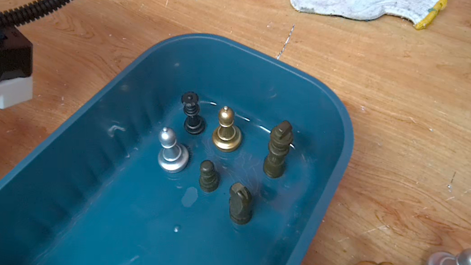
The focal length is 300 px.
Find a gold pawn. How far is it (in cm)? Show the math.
Pixel: (226, 135)
Edge pixels: (223, 151), (234, 113)
Size in the image = sqrt((234 - 223)^2 + (151 - 113)^2) = 40 px
Physical size: about 3.2 cm
Depth = focal length * physical size / size in the image = 300 * 3.2 / 40 = 24.0 cm
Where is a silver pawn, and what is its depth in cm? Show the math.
Pixel: (175, 154)
Edge pixels: (172, 172), (174, 132)
Size in the image = sqrt((174 - 172)^2 + (172 - 132)^2) = 40 px
Physical size: about 3.3 cm
Depth = focal length * physical size / size in the image = 300 * 3.3 / 40 = 24.8 cm
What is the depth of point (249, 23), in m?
0.36
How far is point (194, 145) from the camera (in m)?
0.27
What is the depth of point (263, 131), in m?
0.27
